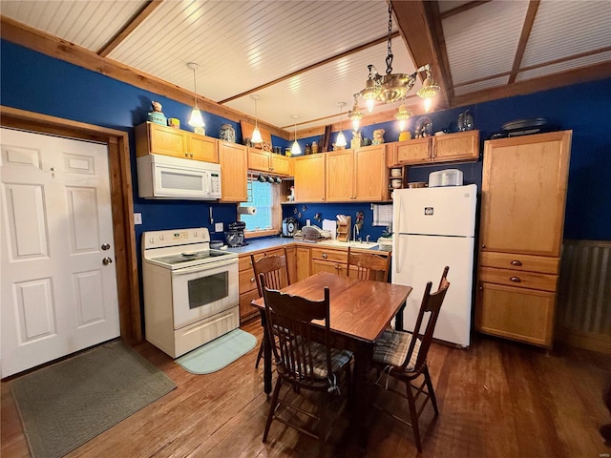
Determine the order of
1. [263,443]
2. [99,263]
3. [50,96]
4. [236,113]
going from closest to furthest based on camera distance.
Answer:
[263,443] → [50,96] → [99,263] → [236,113]

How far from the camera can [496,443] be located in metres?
1.50

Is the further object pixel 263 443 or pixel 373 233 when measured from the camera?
pixel 373 233

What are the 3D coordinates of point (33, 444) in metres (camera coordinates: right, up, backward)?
(-1.60, -1.27, -1.49)

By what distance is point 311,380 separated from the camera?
1.39 meters

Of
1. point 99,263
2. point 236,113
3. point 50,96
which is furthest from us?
point 236,113

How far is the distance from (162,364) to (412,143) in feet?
11.5

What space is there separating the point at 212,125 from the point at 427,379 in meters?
3.42

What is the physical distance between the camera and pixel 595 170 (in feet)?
7.84

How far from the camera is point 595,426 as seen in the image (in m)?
1.60

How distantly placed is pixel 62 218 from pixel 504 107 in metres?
4.51

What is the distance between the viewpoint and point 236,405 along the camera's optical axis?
1.79m

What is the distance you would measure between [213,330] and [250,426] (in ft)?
3.77

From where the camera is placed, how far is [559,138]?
7.13ft

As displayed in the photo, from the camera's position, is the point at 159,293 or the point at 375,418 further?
the point at 159,293

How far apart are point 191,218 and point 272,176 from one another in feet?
4.71

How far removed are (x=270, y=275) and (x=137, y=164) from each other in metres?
1.77

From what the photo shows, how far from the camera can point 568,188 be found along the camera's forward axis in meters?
2.50

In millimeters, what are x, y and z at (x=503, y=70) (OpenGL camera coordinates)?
(1845, 1480, -2350)

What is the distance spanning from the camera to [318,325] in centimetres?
136

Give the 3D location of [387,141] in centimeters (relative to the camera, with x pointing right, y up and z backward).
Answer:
(115, 123, -357)

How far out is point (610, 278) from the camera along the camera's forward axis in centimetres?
232
